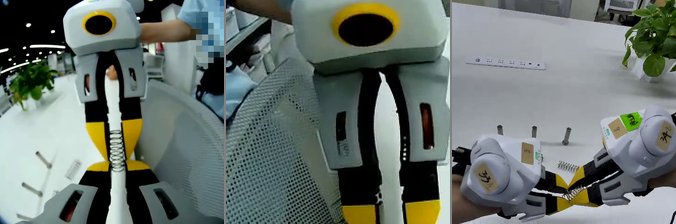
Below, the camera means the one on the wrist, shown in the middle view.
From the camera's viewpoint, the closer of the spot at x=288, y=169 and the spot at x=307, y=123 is the spot at x=288, y=169.
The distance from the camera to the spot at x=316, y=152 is 10.3 in.
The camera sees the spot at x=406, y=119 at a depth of 4.7 in.
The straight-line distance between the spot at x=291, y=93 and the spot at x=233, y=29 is 63.4 in.
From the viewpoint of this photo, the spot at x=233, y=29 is 58.6 in away.
